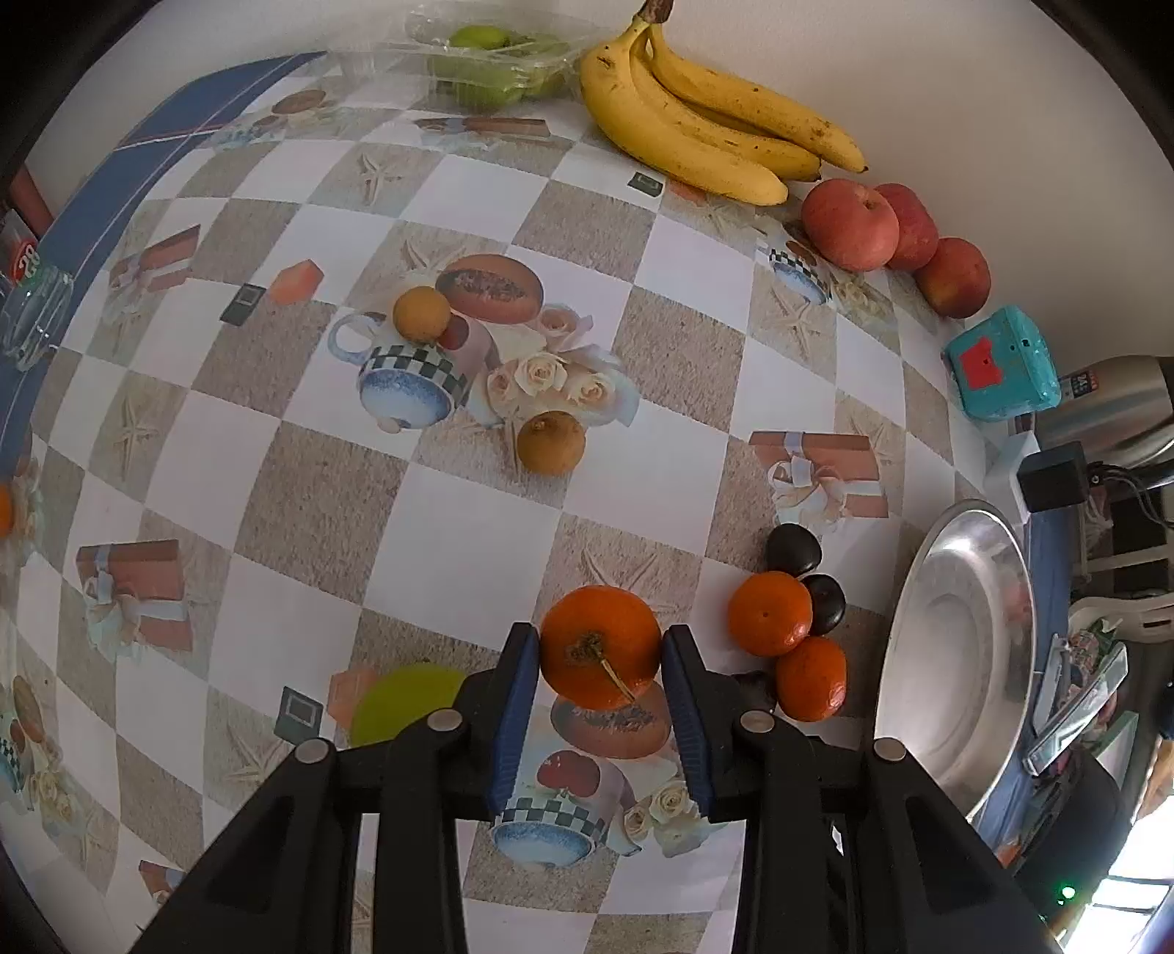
- Would the steel bowl at (960, 657) sit on the left once the photo is rotated through 180 degrees?
= yes
- With a barrier placed midway between the green fruit at (413, 690) and the orange at (768, 614), which side of it in the image, left or right, would the arm reach to grab the orange at (768, 614)?
= right
- To move the view from the orange at (768, 614) over to the small brown fruit at (552, 442), should the frame pan left or right?
= left
- After a quarter turn clockwise of the image, which of the small brown fruit at (552, 442) or the orange at (768, 614) lies closer to the right edge?
= the small brown fruit
